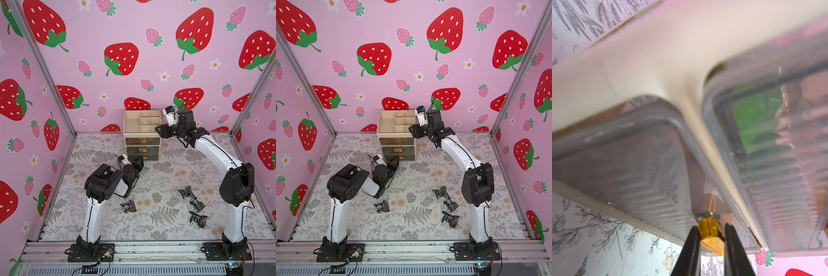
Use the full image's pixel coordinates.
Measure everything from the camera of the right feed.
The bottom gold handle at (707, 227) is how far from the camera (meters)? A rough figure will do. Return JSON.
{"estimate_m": 0.09}

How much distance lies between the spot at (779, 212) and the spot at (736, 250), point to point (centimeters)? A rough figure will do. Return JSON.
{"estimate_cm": 4}

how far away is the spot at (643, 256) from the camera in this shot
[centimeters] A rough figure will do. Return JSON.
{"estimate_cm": 11}

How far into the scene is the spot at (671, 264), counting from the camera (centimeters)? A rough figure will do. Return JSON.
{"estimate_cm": 13}

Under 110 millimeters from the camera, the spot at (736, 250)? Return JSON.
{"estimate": true}

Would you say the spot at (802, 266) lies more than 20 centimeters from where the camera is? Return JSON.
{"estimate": true}

